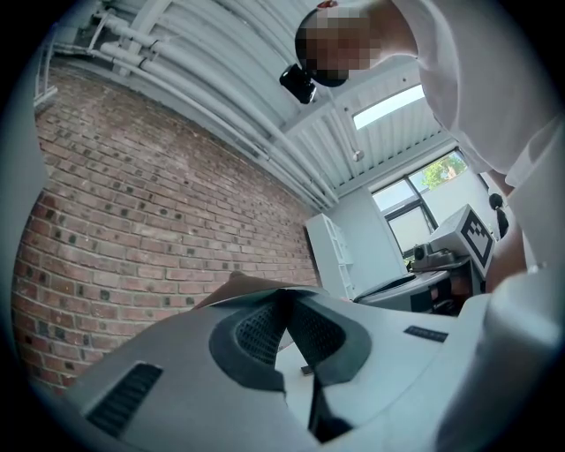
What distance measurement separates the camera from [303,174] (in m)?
1.817

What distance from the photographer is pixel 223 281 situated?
0.656 metres

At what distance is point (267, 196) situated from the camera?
4.607 ft

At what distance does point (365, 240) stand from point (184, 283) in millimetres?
2589

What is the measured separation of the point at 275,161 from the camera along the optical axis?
1557 mm

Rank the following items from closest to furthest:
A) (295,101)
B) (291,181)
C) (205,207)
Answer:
(205,207) < (295,101) < (291,181)

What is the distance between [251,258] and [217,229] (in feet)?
0.954

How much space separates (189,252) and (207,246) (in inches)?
4.24

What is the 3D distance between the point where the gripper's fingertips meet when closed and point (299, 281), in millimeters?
1214

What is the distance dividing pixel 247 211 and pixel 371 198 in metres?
2.472

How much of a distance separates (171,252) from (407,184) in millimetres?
3730

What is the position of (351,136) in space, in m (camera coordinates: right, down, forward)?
(1.024, -1.364, 1.713)

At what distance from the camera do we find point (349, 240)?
2393mm

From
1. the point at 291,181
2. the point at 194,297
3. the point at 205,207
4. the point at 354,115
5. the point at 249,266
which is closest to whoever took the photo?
the point at 194,297

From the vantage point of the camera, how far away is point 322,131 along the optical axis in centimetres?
161.7

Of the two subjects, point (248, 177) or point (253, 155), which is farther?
point (253, 155)

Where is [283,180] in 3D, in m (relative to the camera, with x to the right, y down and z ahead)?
(-0.018, -0.653, 1.903)

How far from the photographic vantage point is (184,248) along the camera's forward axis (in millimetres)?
561

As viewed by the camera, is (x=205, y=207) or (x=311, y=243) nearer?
(x=205, y=207)

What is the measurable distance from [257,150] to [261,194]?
19.60 inches

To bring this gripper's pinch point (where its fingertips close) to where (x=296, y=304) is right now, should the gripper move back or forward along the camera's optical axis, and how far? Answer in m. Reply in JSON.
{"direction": "back", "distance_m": 0.025}

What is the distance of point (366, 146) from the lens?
1.918 meters

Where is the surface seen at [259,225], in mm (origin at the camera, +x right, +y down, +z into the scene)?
(-208, 5, 1097)

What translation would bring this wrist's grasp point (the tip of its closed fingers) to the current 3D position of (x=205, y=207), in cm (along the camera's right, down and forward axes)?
(-49.6, -15.8, 63.6)

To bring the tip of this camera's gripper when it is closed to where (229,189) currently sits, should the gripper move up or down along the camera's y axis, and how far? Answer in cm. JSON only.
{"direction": "up", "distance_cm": 33.0}

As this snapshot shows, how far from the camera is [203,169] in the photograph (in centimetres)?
83.9

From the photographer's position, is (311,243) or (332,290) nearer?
(332,290)
